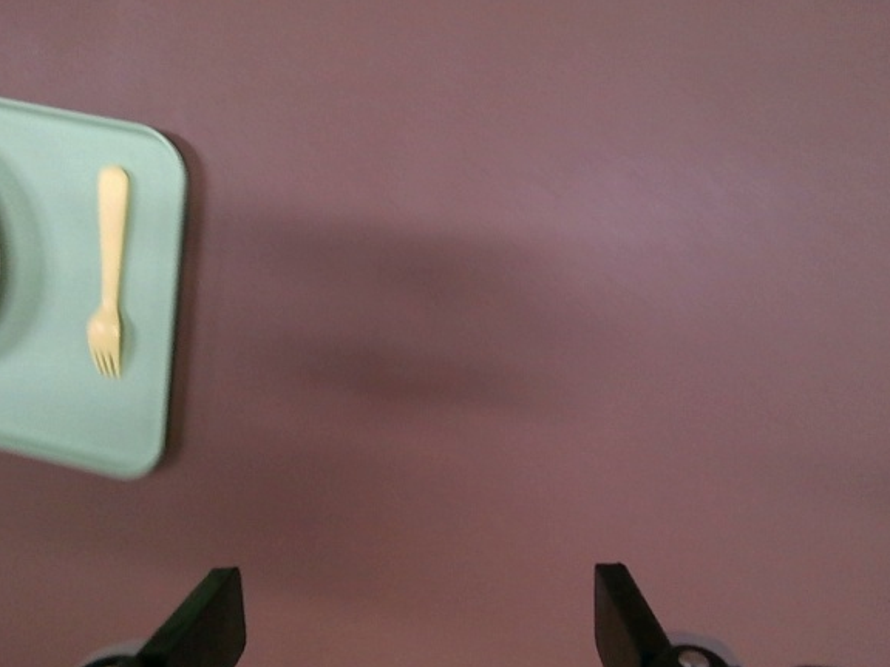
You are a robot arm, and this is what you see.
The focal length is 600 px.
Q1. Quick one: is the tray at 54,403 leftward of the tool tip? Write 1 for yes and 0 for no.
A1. 1

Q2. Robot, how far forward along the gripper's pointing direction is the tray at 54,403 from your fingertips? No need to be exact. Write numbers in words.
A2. three hundred fifteen millimetres

